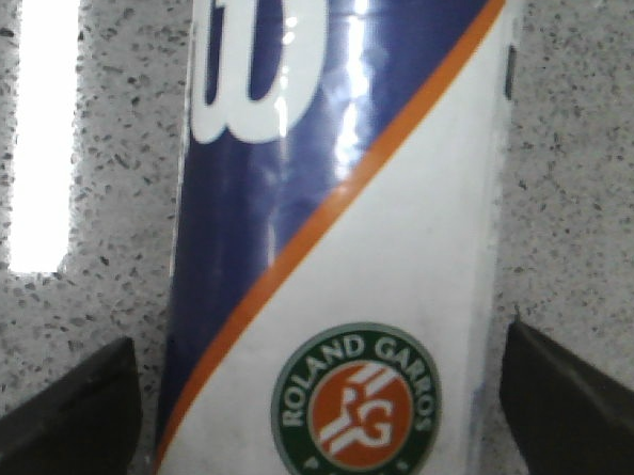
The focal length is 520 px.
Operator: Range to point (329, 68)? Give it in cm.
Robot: The depth is 8.6 cm.
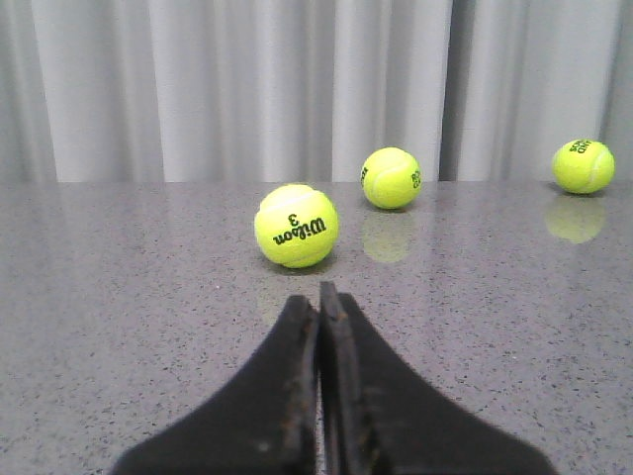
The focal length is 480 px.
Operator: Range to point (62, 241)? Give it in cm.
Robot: The depth is 46.0 cm.
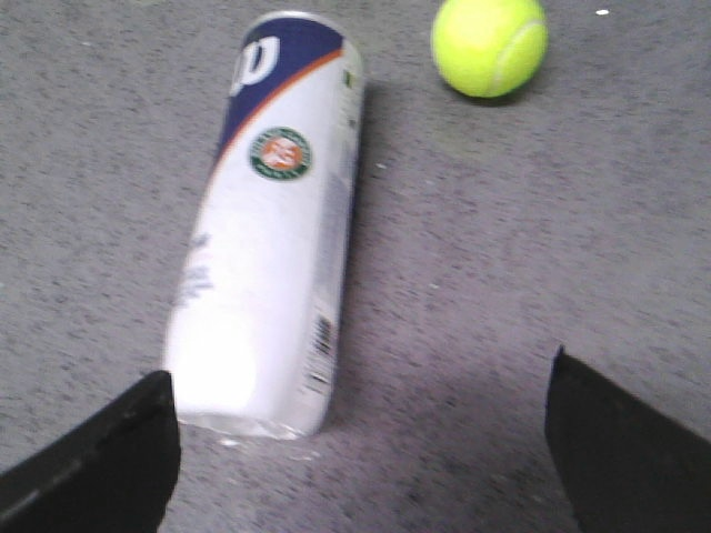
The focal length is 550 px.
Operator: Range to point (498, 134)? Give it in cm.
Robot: The depth is 34.4 cm.
